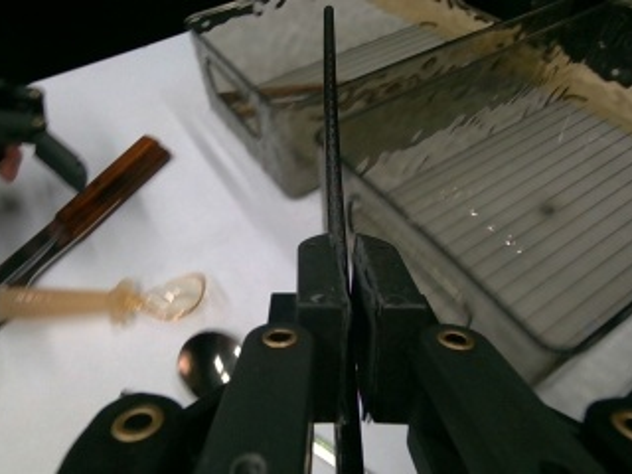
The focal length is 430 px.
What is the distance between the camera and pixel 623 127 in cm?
33.0

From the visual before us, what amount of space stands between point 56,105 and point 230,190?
8.82 inches

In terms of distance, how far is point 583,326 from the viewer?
230mm

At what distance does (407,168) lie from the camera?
0.975ft

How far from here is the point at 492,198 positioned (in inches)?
11.44

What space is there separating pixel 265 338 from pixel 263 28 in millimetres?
357

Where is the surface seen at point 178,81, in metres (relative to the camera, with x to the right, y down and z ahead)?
(-0.134, -0.151, 0.412)

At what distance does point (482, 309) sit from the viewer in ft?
0.552

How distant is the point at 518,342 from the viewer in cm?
16.0

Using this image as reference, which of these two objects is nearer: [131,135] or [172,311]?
[172,311]

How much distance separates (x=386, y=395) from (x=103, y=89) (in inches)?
17.18

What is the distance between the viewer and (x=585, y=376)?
213 millimetres

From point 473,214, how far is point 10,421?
0.290m

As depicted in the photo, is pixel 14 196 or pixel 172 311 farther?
pixel 14 196

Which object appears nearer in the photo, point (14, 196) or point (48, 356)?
point (48, 356)

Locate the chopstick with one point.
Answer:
(330, 149)

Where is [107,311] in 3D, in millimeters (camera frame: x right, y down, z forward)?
(-121, 43, 243)

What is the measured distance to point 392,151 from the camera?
0.276 meters
